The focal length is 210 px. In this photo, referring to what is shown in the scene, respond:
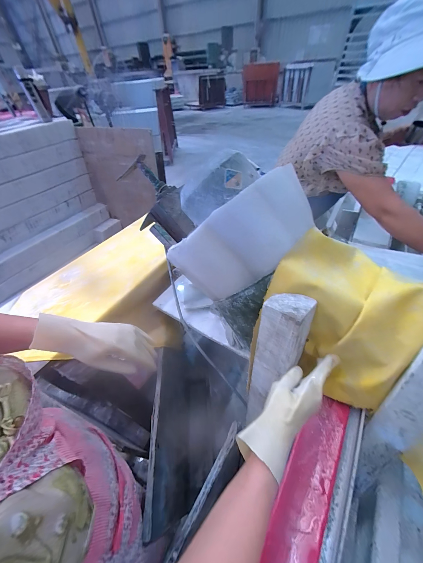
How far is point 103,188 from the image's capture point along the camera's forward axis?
156.3 centimetres

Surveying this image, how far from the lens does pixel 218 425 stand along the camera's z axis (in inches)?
39.35

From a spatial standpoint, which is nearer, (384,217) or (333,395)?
(333,395)

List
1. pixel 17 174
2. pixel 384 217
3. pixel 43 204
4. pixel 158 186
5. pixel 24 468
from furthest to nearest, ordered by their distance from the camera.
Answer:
pixel 43 204 → pixel 17 174 → pixel 384 217 → pixel 158 186 → pixel 24 468

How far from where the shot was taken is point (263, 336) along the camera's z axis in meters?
0.376

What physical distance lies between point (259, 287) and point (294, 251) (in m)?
0.088

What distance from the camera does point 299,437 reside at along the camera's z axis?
0.365 meters

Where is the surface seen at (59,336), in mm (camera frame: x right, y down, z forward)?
(-231, 83, 322)

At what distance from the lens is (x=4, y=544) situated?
0.128m

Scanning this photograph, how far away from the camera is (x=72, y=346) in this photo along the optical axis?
0.328m

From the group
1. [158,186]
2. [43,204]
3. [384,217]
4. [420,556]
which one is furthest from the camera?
[43,204]

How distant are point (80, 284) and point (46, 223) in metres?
1.054

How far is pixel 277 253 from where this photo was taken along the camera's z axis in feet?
1.217

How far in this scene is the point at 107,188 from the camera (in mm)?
1555

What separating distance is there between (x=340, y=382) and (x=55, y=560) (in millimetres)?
411

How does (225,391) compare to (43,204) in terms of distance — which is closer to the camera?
(225,391)

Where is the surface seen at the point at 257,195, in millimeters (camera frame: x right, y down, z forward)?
(77, -146, 358)

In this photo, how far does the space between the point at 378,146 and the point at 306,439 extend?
2.579 ft

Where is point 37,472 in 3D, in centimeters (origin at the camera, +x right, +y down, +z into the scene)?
(-15.0, 16.4, 18.2)

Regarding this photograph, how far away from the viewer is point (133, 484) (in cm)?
41.2

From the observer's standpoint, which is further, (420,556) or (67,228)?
(67,228)

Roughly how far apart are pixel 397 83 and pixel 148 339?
888 millimetres

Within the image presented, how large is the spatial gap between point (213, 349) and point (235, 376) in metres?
0.192
